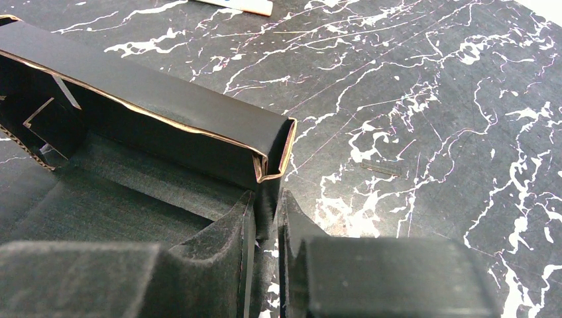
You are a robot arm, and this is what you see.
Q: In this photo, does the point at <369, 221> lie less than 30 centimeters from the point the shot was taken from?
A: yes
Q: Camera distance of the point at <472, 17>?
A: 35 centimeters
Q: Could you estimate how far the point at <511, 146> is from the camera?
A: 24 centimeters
